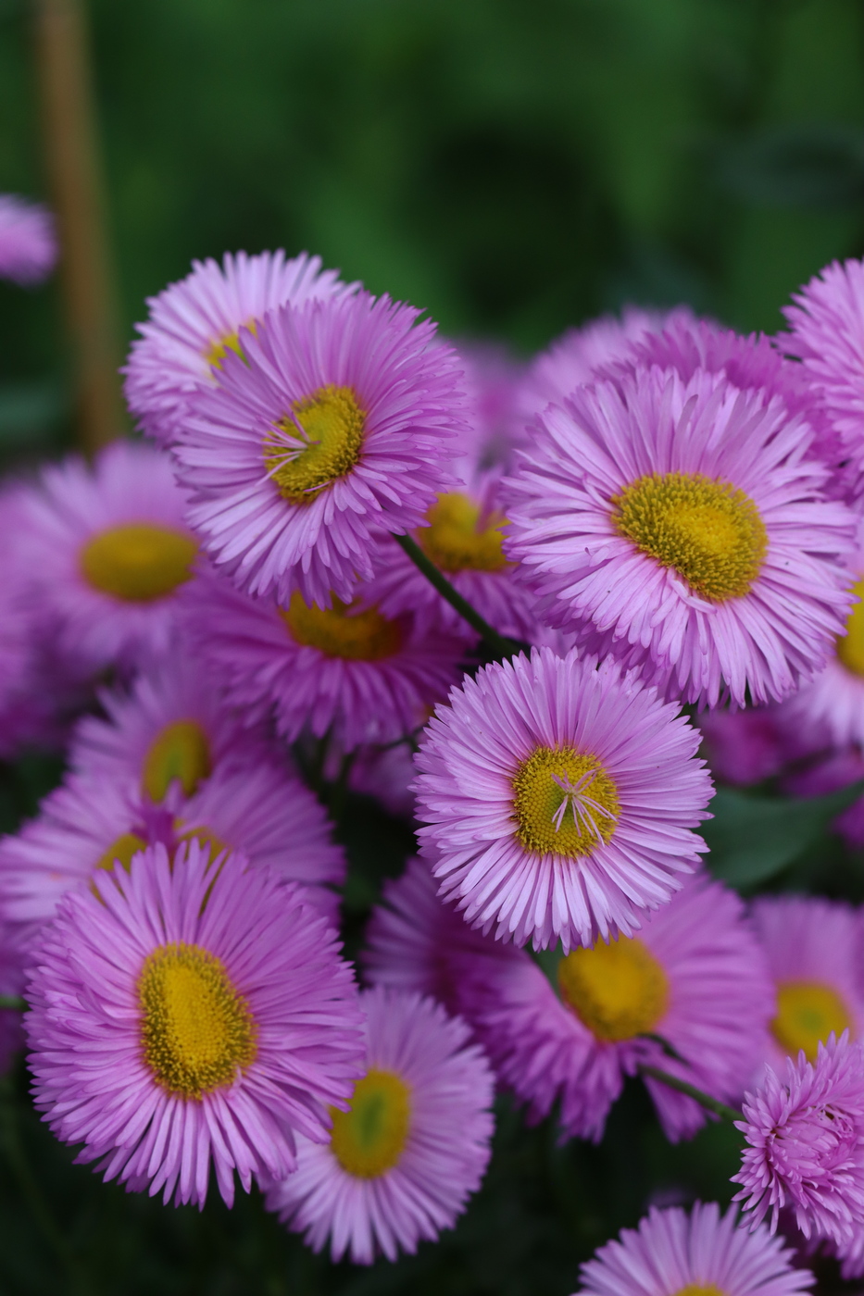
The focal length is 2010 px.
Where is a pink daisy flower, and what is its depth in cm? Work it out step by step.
Pixel: (190, 1024)
Edge pixels: (154, 848), (229, 1202)
Apparent size = √((229 - 154)² + (1202 - 848)²) = 362 px
Physical size ≈ 4.4 cm
Depth = focal length · physical size / apparent size = 2010 · 4.4 / 362 = 24.4 cm
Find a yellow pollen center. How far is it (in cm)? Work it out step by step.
Pixel: (695, 530)
Edge pixels: (624, 489), (759, 567)
Apparent size = √((759 - 624)² + (567 - 489)²) = 156 px
Physical size ≈ 1.9 cm
Depth = focal length · physical size / apparent size = 2010 · 1.9 / 156 = 24.5 cm
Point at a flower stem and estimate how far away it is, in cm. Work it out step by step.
Pixel: (461, 603)
Edge pixels: (394, 535), (513, 656)
Apparent size = √((513 - 394)² + (656 - 535)²) = 170 px
Physical size ≈ 2.1 cm
Depth = focal length · physical size / apparent size = 2010 · 2.1 / 170 = 24.8 cm
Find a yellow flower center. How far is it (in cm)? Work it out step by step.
Pixel: (193, 1021)
Edge pixels: (171, 943), (212, 1091)
Apparent size = √((212 - 171)² + (1091 - 943)²) = 154 px
Physical size ≈ 1.9 cm
Depth = focal length · physical size / apparent size = 2010 · 1.9 / 154 = 24.8 cm
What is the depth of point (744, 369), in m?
0.256
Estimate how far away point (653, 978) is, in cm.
28.0
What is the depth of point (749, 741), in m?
0.322
